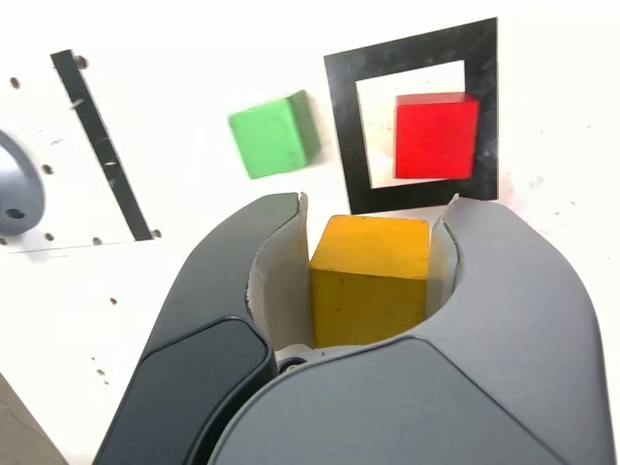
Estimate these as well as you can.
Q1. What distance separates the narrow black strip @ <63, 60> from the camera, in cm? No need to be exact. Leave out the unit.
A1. 27

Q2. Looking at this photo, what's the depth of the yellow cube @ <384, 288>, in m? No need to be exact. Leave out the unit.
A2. 0.11

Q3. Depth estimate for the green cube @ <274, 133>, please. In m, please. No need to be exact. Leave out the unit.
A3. 0.22

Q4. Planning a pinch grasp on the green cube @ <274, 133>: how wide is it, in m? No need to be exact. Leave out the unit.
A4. 0.05

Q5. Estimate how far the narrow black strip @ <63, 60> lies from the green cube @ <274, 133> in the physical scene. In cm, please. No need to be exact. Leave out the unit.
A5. 17

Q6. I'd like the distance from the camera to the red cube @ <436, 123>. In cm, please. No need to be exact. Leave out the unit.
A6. 19

